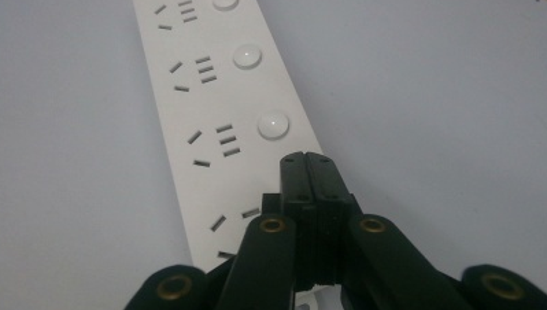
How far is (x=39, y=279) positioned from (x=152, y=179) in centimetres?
7.2

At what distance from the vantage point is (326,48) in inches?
7.57

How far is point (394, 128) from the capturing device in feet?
0.561

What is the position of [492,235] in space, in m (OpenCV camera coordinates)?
(0.110, 0.040, 0.148)

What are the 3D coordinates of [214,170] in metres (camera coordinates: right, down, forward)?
(-0.026, 0.007, 0.131)

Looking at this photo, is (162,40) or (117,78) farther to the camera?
(117,78)

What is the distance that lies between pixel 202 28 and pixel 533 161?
0.195m

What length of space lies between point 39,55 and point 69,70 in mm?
27

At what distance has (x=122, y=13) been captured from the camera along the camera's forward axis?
0.209 metres

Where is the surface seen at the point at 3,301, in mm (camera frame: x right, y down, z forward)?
(-131, 71, 143)

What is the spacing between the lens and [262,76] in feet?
0.488

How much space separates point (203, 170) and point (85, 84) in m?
0.117

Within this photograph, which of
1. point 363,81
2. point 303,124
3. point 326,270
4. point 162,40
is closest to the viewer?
point 326,270

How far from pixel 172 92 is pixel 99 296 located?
0.106m

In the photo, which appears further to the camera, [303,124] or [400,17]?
[400,17]

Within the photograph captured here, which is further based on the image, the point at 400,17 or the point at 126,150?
the point at 400,17

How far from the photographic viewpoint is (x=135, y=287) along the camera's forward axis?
14.4 cm

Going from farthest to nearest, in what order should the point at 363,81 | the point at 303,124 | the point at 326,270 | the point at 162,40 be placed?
the point at 363,81 → the point at 162,40 → the point at 303,124 → the point at 326,270

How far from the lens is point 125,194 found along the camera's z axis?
0.161 meters

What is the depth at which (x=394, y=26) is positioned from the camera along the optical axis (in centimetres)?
19.8

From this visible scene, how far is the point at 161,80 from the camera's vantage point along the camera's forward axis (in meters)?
0.150

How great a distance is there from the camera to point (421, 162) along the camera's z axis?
0.535 feet
